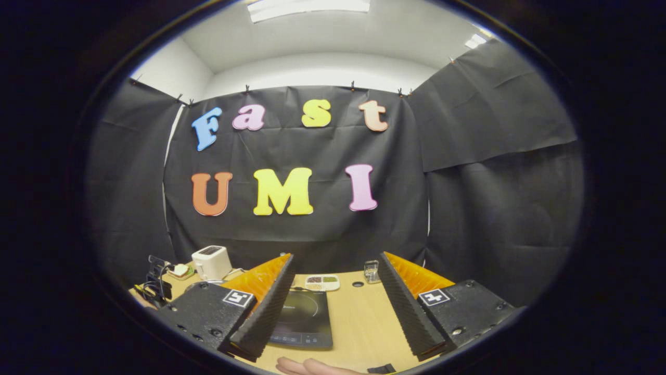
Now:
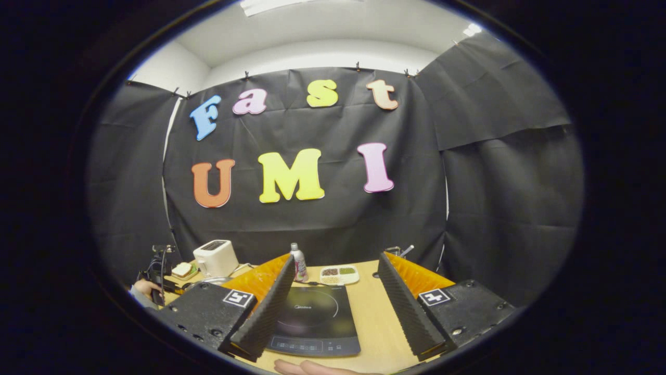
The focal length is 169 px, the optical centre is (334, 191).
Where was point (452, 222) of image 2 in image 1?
[433, 239]
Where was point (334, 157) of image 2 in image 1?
[323, 176]
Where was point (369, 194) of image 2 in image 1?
[354, 212]
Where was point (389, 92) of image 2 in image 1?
[380, 114]
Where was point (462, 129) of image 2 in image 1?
[446, 152]
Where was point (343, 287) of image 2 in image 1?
[324, 293]
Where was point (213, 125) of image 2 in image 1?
[213, 137]
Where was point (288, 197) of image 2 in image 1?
[280, 211]
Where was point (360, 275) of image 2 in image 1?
[341, 283]
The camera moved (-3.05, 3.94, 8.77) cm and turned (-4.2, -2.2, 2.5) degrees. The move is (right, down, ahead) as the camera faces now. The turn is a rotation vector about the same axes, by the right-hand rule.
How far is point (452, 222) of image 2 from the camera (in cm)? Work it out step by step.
Match in image 1: (433, 239)
Lens distortion: too large to triangulate
Depth ≈ 80.6 cm
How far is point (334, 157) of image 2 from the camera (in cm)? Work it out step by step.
Match in image 1: (323, 176)
Lens distortion: small
Without the rotation = (323, 176) rotated by (4.2, 2.2, -2.5) degrees = (329, 164)
Disparity in y = 164 - 157 = 7 px, too small to triangulate
Depth ≈ 91.0 cm
